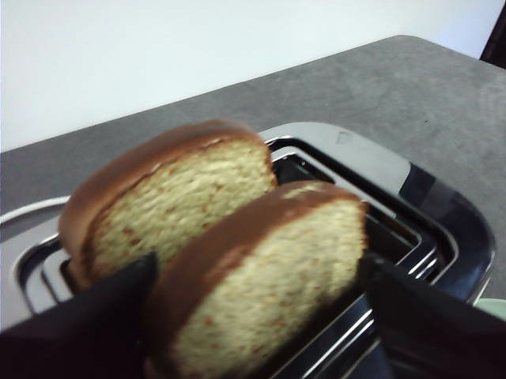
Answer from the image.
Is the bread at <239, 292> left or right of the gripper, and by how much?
Left by 0.2in.

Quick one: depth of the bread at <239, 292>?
4.0in.

